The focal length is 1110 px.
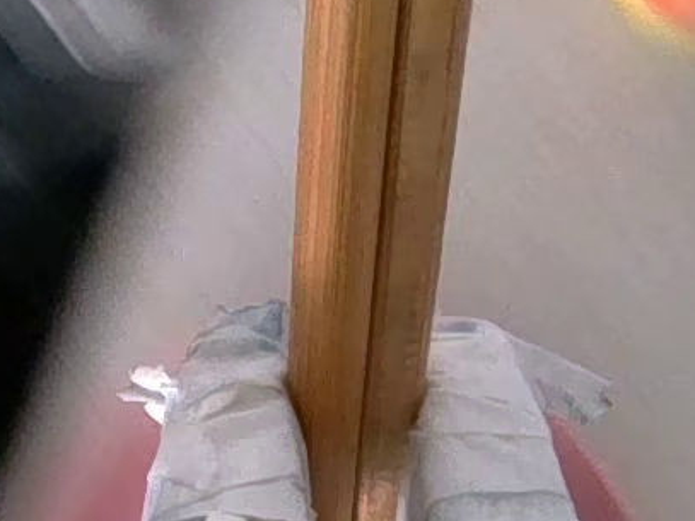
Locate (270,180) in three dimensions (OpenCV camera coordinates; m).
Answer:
(-0.027, -0.027, 0.400)

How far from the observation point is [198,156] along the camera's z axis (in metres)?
0.401

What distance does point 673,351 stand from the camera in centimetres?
37.8

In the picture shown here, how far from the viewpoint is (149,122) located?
0.404 metres

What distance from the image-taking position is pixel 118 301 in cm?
38.7

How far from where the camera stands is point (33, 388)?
1.239 feet

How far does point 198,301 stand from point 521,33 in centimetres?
14.6

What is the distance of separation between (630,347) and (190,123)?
171mm

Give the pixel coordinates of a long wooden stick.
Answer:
(390, 28)

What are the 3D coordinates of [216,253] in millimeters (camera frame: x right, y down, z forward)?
(-46, -2, 393)

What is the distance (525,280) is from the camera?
0.385 m

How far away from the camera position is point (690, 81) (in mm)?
404

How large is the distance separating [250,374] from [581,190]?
29.5 cm

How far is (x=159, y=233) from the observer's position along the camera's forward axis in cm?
39.4

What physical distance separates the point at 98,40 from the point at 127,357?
0.118m
